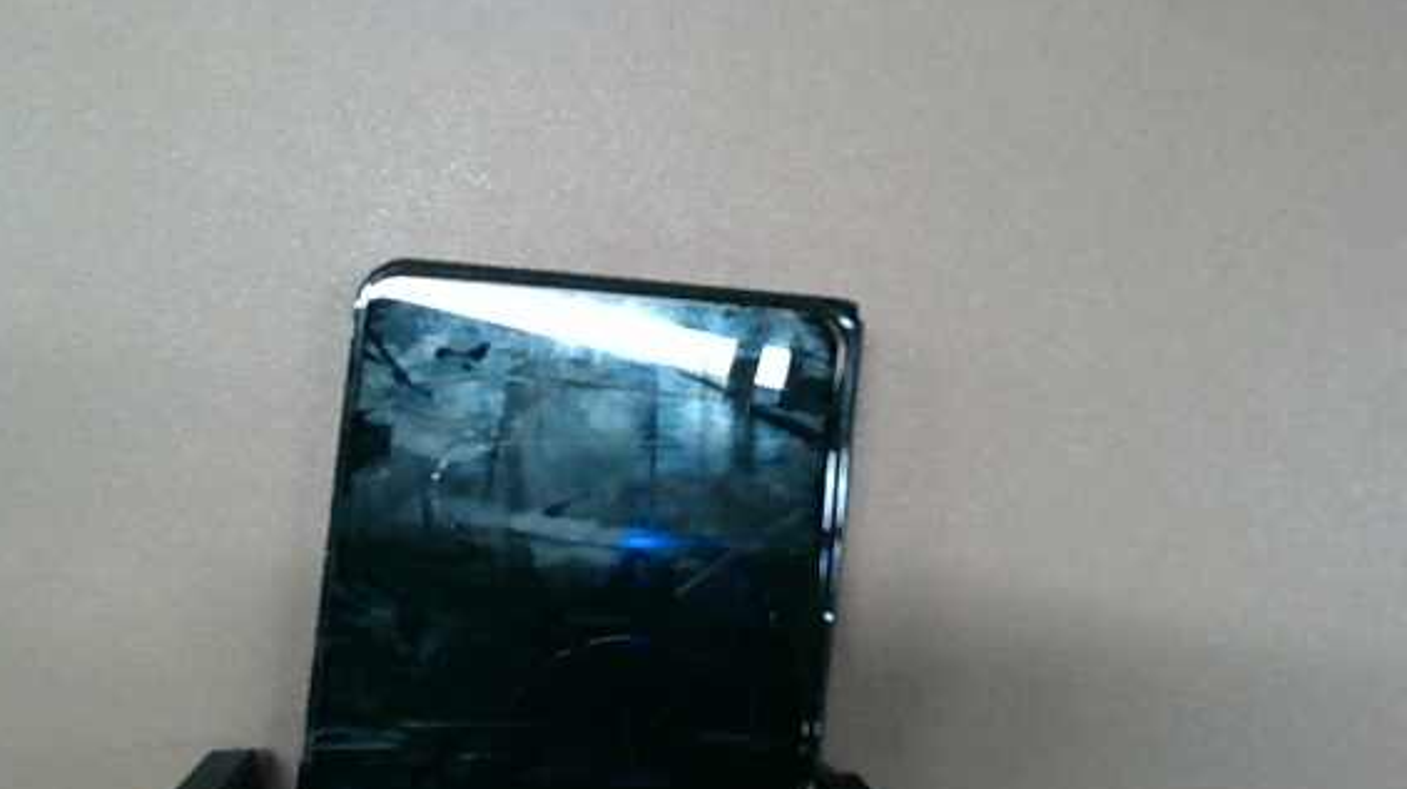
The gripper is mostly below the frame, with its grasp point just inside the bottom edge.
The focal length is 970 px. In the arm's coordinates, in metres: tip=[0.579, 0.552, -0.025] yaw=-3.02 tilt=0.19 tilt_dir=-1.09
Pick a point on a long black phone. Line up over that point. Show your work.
Long black phone: at (574, 655)
Spot straight below the gripper: (553, 782)
Error right in the image ≈ 0.007 m
Error up in the image ≈ 0.026 m
Image right, in the arm's axes = (cos(yaw), sin(yaw)) = (cos(-3.02), sin(-3.02)) = (-0.993, -0.121)
Image up, in the arm's axes = (-sin(yaw), cos(yaw)) = (0.121, -0.993)
Move = error right × image right + error up × image up = 0.007 × (-0.993, -0.121) + 0.026 × (0.121, -0.993) = (-0.004, -0.027) m
Target = tip + move = (0.579, 0.552) + (-0.004, -0.027) = (0.575, 0.525) m
Length of the move = √((-0.004)² + (-0.027)²) = 0.027 m
Lined up already (within 0.02 m)? 0.027 ≥ 0.02, so no
